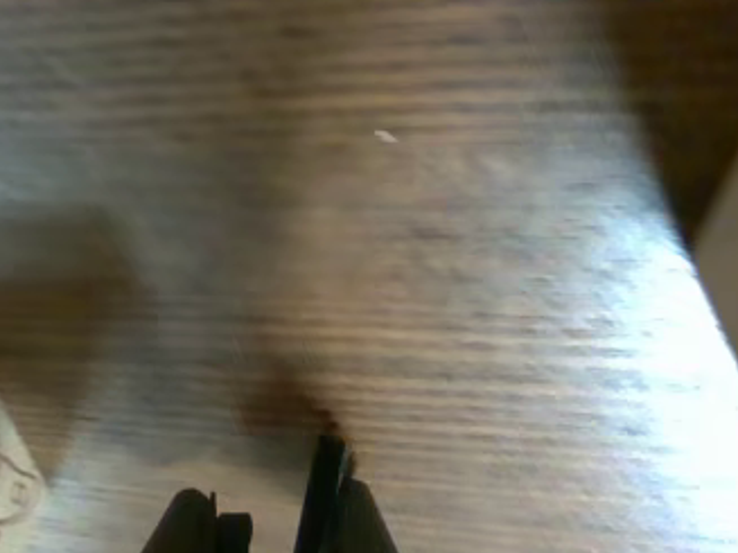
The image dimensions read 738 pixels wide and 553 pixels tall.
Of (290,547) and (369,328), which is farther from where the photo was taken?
(290,547)

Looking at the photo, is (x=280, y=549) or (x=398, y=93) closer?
(x=398, y=93)

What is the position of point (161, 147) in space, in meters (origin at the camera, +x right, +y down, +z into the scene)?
(-0.021, -0.013, 0.070)

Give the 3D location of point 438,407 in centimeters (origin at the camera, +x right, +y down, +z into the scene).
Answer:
(0.8, 1.5, 9.0)

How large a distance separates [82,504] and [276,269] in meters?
0.06

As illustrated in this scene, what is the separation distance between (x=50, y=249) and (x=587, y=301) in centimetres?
5.8

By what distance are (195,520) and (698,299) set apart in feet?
0.18

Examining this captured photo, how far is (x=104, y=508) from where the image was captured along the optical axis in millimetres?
109

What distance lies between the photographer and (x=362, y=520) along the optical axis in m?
0.08

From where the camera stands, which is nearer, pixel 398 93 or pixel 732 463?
pixel 398 93

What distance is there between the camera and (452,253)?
7.7 cm

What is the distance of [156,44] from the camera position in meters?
0.06

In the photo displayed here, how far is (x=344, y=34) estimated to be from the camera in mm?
63

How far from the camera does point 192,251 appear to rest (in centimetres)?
7.8

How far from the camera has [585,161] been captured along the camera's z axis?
70mm

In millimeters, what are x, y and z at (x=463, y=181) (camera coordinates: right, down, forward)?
(8, -9, 72)

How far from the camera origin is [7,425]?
95 millimetres

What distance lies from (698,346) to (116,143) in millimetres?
63

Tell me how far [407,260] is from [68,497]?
69 mm

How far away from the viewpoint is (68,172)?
0.07m
